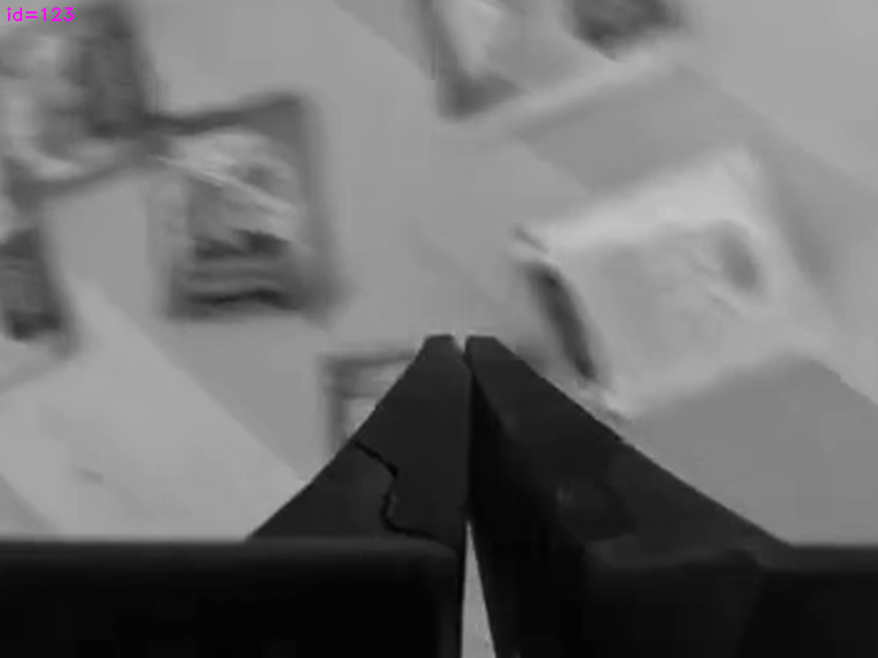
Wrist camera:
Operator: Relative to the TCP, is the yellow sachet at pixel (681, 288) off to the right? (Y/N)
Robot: Y
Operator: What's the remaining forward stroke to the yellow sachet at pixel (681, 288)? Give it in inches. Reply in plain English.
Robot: Around 5.2 inches to go.
